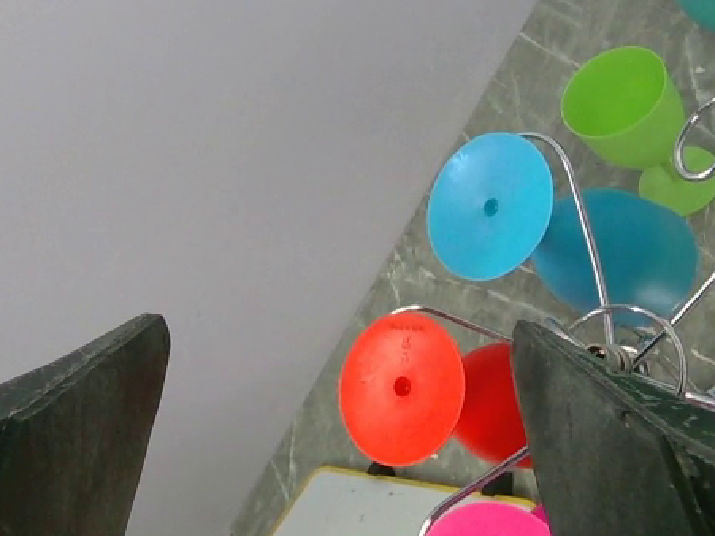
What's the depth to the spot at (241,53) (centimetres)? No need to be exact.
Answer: Roughly 62 cm.
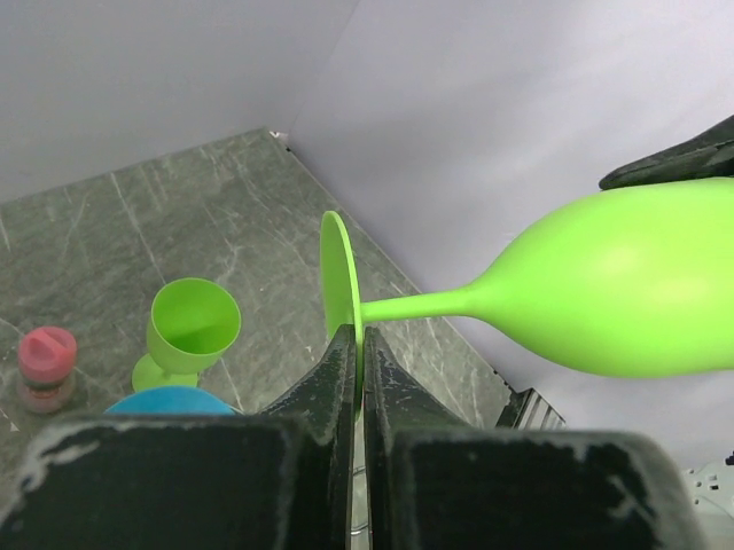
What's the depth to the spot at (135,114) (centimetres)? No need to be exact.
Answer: Roughly 60 cm.
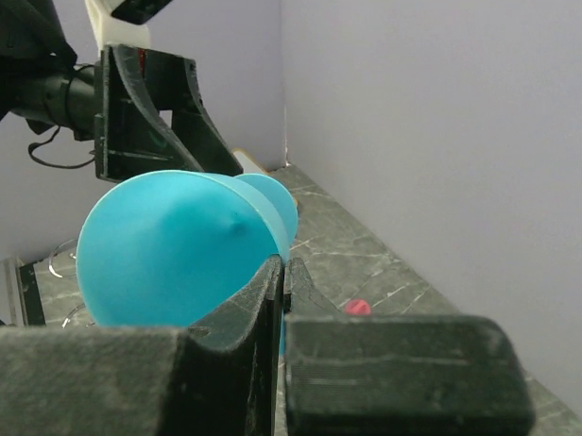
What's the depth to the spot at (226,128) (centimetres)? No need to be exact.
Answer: Roughly 96 cm.
